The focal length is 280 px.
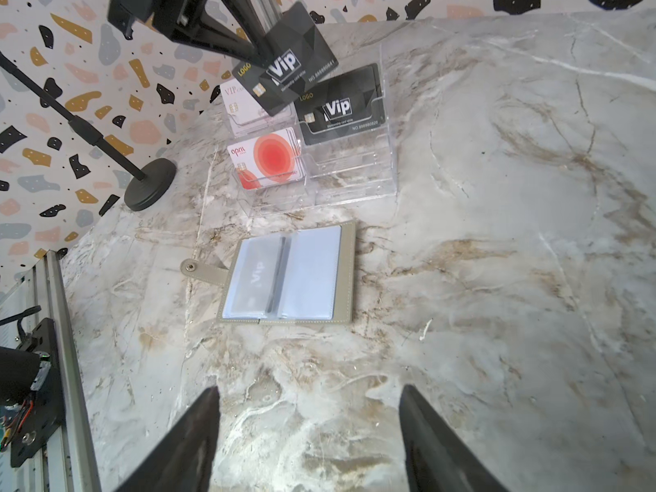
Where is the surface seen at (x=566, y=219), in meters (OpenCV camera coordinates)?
(0.188, -0.020, 0.232)

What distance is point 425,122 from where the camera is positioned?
1.109 ft

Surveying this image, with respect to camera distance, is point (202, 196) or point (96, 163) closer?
point (202, 196)

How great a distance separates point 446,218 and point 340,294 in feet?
0.40

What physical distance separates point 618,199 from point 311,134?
0.27m

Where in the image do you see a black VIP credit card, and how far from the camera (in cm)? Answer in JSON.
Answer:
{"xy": [291, 64], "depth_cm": 23.1}

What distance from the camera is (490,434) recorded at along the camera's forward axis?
0.19 meters

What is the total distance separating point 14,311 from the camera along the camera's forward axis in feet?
1.59

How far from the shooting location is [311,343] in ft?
0.84

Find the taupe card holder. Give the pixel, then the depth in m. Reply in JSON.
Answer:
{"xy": [347, 272], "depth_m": 0.266}

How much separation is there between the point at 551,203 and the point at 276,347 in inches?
10.57

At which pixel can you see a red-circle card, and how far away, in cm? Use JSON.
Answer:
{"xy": [268, 159], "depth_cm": 33.1}

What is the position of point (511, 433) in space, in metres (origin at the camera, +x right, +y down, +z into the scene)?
(0.115, 0.110, 0.183)

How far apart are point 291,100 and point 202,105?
1.706 ft

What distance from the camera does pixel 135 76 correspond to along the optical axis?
54.6 cm

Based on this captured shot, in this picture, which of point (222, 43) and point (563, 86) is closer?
point (222, 43)

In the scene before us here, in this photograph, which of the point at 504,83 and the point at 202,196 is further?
the point at 202,196

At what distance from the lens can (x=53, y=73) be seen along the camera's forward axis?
1.520ft

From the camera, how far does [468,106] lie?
327 millimetres

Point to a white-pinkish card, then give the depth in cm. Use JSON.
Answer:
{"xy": [238, 106], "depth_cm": 33.5}

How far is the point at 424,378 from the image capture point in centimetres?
21.3

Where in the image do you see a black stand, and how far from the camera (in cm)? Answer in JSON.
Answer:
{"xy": [149, 187], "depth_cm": 48.5}

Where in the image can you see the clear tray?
(347, 179)
